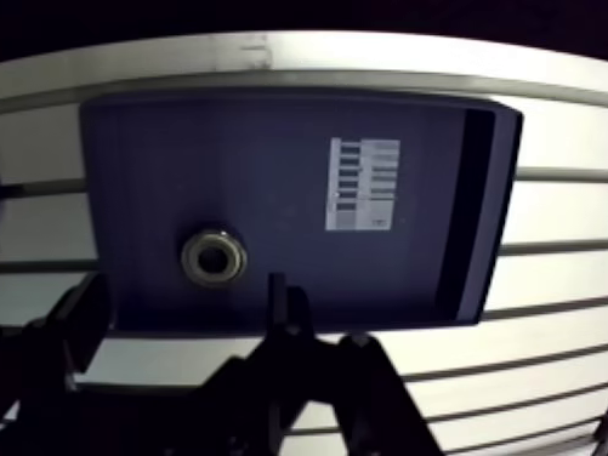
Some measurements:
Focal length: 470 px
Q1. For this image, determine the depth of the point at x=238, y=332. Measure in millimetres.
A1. 249

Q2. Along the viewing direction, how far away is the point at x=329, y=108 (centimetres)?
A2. 22.1

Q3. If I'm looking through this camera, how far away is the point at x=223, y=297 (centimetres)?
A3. 25.8

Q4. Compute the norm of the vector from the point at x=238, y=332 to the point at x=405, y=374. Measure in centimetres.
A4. 13.4

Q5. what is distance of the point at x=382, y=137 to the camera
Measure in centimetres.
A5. 22.9

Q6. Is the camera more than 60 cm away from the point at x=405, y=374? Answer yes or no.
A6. No.

